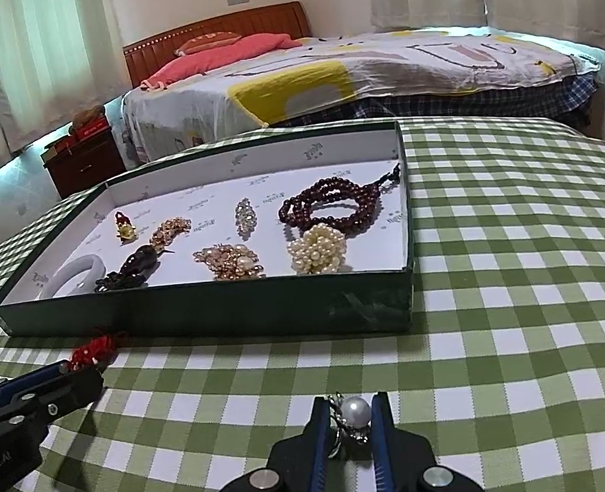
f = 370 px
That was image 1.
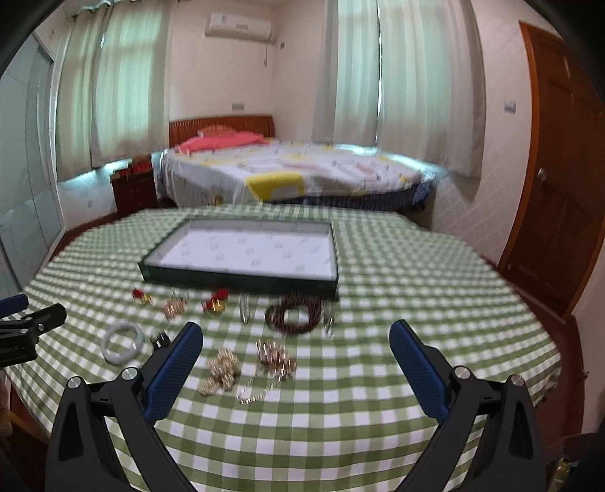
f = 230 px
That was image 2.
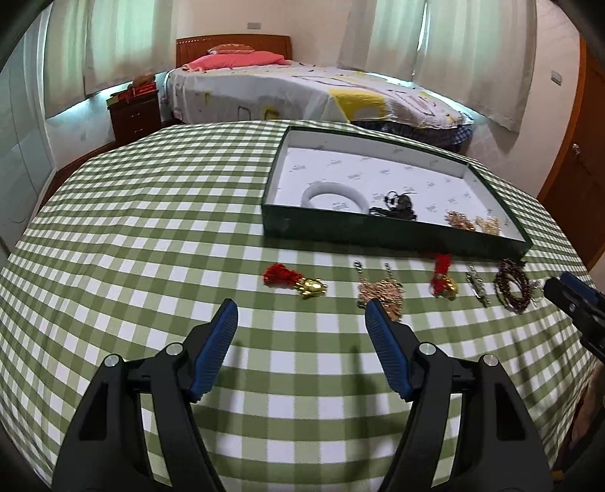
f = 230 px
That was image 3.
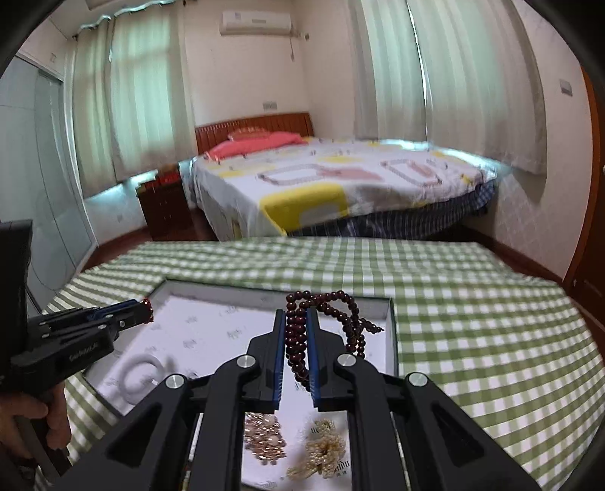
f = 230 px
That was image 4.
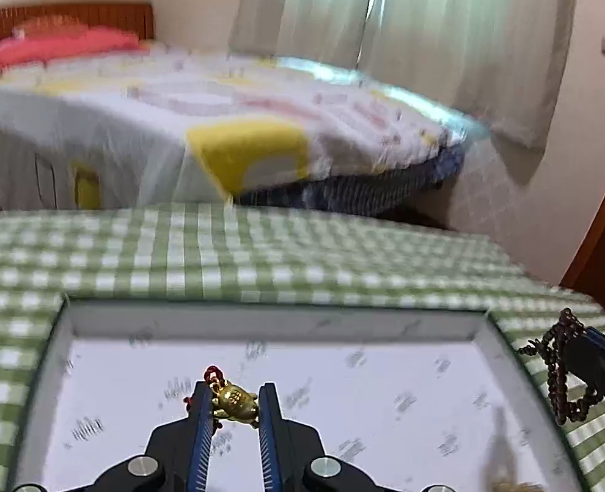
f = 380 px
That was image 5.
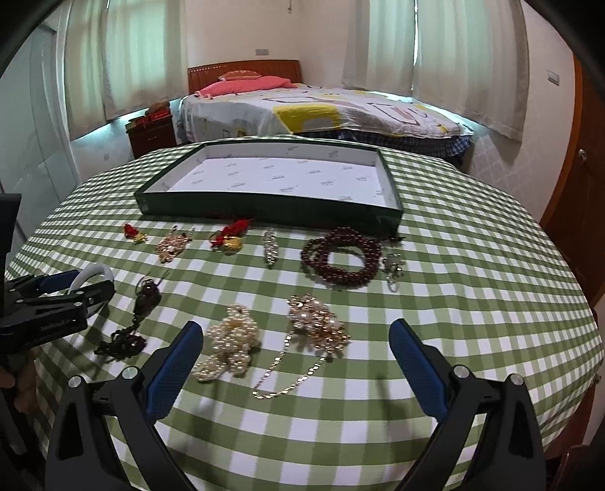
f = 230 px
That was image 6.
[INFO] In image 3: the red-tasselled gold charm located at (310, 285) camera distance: 17 centimeters
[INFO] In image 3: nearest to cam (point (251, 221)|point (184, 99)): point (251, 221)
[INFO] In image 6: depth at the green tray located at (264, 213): 24 centimeters
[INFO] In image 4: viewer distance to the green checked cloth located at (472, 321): 22 centimeters
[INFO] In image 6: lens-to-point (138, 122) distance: 147 centimeters
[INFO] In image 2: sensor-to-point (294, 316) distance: 30 centimeters
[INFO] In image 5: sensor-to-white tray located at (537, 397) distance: 23 centimeters
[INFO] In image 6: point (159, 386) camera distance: 6 centimeters
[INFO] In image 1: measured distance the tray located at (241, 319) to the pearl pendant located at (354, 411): 7 centimeters
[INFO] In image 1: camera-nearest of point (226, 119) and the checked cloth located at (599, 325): the checked cloth located at (599, 325)
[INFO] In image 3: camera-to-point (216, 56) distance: 142 centimeters
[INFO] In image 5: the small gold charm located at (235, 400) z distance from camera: 12 centimeters
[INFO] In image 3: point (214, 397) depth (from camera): 11 centimeters
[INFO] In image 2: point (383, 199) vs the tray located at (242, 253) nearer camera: the tray located at (242, 253)
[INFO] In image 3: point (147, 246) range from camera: 18 centimeters
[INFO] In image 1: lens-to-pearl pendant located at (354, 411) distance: 11 centimeters
